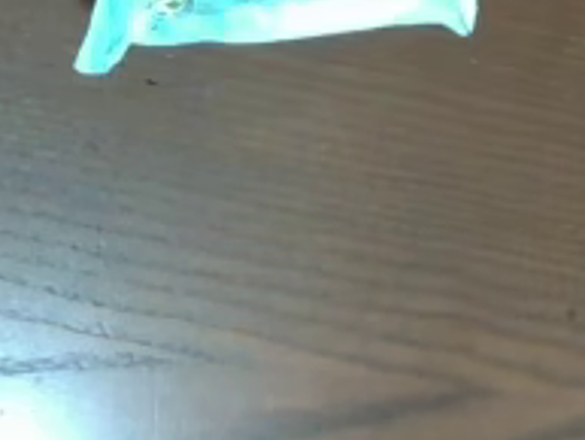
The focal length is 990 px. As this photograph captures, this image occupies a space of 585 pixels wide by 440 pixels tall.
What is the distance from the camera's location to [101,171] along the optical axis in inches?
12.04

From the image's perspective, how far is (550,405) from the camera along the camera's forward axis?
37.7 cm

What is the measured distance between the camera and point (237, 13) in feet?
0.89

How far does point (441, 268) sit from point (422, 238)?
13 millimetres

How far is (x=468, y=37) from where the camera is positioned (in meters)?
0.33

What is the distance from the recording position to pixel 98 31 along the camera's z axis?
0.902ft

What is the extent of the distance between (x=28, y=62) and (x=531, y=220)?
0.592 feet

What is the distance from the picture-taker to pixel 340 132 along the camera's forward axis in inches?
12.73

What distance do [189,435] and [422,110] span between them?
13.4 centimetres

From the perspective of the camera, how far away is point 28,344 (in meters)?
0.32

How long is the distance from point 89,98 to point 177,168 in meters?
0.04

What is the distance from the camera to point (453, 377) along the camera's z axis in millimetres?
362

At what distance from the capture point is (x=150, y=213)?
0.31 metres

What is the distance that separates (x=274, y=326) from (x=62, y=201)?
0.274 feet

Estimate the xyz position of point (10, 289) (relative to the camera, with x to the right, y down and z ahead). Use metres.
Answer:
(-0.089, 0.021, 0.309)

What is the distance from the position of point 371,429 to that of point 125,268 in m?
0.11

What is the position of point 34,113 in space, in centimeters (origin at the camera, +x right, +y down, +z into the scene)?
(-7.9, -3.2, 29.5)

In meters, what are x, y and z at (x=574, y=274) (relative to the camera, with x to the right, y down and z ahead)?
(0.100, 0.018, 0.364)
